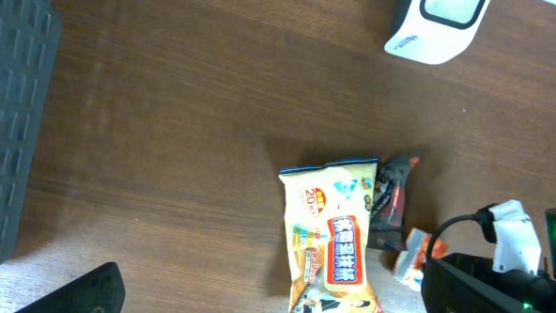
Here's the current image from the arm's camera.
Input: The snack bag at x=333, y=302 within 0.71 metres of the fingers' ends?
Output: Yes.
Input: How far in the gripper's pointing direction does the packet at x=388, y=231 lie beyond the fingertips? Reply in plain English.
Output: Around 0.26 metres forward.
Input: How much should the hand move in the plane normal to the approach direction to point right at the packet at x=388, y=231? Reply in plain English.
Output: You'd move 0.15 metres right and 0.18 metres down.
